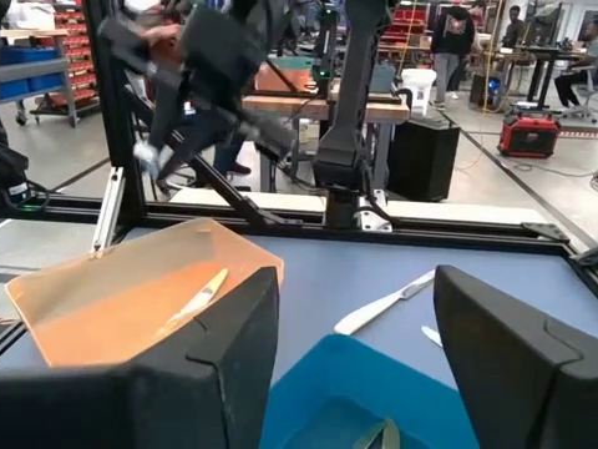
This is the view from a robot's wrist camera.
Work out how far the point at (208, 338) is from the camera's viewpoint. I need it in millimeters. Leave out the unit.

66

Range to the point at (424, 258) (millimeters)? Leave out the unit.

650

Tell me if the point at (118, 181) is farther away than the point at (576, 70). Answer yes or no.

no

What's the distance to the point at (55, 243) from the camera position (millimeters)? Leave out the unit.

2395

Find the real distance, not the image one, between the point at (576, 70) and the point at (416, 332). I need it in millimeters. Leave out the unit.

5452

Out of the point at (487, 277) and the point at (416, 332), which one is the farther away?

point at (487, 277)

What is the distance between the point at (208, 338) and the point at (487, 277), measured point to point (millimeters)? Leave out the unit.

617

